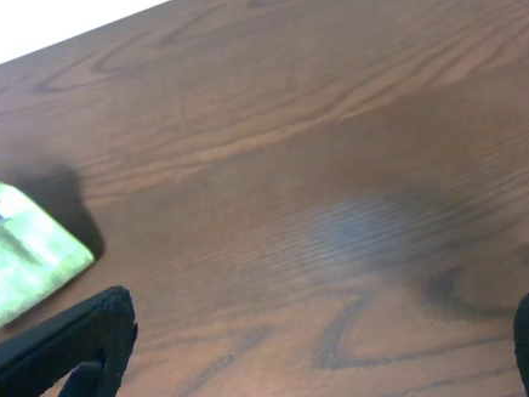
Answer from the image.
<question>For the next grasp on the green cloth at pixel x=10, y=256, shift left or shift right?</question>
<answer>I'm going with left.</answer>
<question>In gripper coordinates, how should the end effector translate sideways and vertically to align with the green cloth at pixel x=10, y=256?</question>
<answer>Shift 0.275 meters left and 0.135 meters down.</answer>
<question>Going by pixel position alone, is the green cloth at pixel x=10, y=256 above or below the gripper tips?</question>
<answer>The green cloth at pixel x=10, y=256 appears above the gripper tips in the image.</answer>
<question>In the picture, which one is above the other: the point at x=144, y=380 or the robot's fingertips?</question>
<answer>The robot's fingertips appear above the point at x=144, y=380 in the picture.</answer>
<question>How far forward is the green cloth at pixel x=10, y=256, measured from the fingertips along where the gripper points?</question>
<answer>It's 0.209 meters.</answer>
